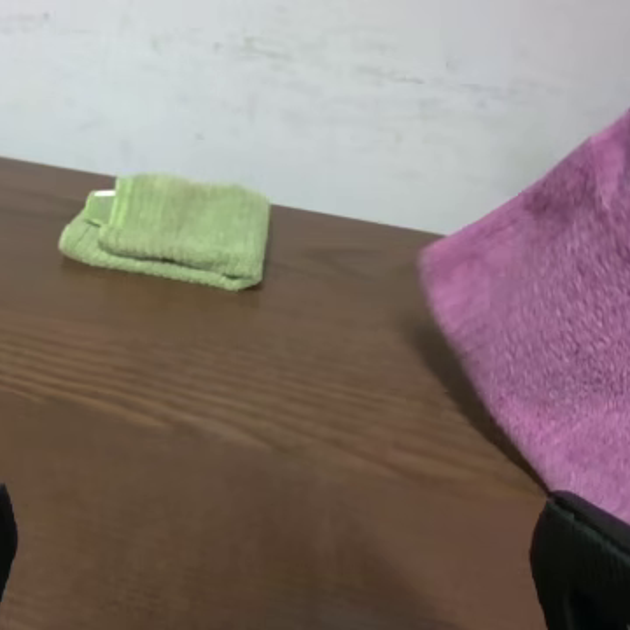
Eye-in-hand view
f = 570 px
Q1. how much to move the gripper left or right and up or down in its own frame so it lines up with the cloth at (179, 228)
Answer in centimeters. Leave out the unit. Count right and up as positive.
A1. [-7.8, -7.4]

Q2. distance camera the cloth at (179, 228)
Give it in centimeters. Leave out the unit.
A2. 48.2

